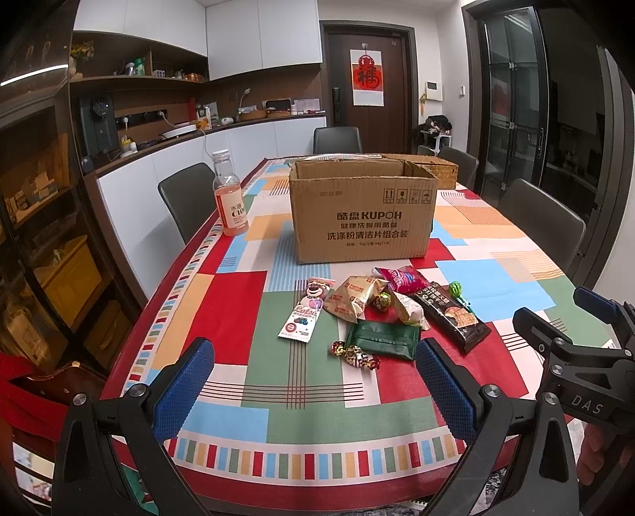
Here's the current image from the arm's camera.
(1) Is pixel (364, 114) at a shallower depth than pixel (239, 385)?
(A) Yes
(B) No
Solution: (B)
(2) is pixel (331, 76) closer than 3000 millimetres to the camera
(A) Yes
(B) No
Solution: (A)
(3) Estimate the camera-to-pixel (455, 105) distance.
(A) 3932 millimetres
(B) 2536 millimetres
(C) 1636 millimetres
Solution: (C)
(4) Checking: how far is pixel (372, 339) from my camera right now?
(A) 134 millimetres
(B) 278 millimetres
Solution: (B)
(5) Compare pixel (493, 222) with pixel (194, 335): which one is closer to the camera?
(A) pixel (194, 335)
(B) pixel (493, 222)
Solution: (A)
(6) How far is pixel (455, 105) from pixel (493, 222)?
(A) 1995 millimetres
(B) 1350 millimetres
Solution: (A)
